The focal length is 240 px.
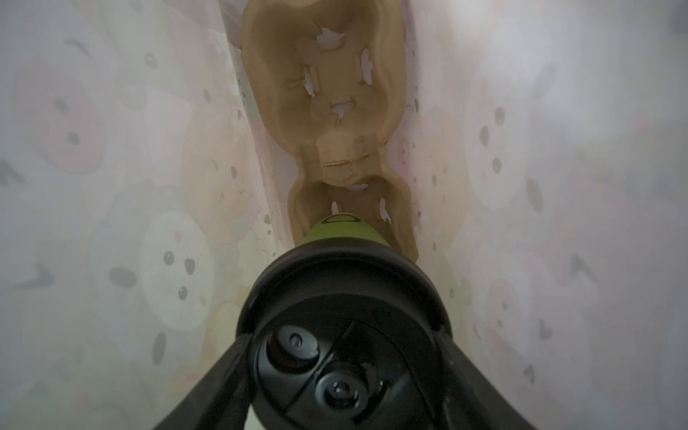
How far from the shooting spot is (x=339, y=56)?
0.18m

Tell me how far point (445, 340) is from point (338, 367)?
0.110 feet

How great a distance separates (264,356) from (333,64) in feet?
0.58

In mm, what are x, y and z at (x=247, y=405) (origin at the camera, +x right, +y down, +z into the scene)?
(-26, 52, 69)

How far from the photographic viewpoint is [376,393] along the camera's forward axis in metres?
0.07

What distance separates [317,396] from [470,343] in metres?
0.21

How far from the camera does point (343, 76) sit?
7.13 inches

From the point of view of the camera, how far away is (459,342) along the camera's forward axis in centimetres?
23.3

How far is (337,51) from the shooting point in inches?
6.98

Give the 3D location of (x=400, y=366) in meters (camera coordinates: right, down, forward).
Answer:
(0.018, 0.044, 0.072)

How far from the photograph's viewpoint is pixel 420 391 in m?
0.07

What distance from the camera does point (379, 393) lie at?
0.241 feet

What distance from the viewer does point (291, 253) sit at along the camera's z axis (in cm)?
8.3
